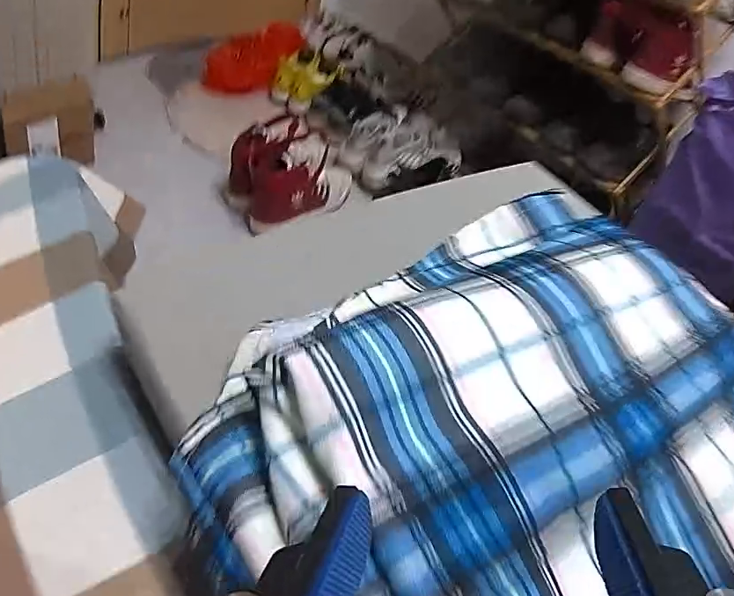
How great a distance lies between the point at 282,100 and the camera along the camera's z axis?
142.3 centimetres

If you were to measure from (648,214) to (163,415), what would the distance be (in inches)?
38.70

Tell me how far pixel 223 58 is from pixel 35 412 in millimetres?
1407

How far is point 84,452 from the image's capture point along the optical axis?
24.2cm

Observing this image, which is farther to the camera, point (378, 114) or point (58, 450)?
point (378, 114)

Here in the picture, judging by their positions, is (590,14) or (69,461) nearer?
(69,461)

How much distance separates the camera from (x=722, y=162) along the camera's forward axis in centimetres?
78.1

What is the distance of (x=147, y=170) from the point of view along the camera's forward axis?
1153 millimetres

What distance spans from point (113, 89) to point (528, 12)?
3.829 ft

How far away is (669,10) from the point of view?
815mm

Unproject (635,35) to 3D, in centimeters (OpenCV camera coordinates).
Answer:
(48.0, -52.8, 86.9)

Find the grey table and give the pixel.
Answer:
(200, 294)

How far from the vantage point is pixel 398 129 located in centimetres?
124.2

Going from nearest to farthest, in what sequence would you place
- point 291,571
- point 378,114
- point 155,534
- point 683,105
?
point 291,571 → point 155,534 → point 683,105 → point 378,114

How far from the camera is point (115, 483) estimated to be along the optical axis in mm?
234

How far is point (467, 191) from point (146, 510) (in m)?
0.29

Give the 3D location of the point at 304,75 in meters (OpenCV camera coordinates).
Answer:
(-0.186, -0.591, 1.361)

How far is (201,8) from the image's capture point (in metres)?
1.68
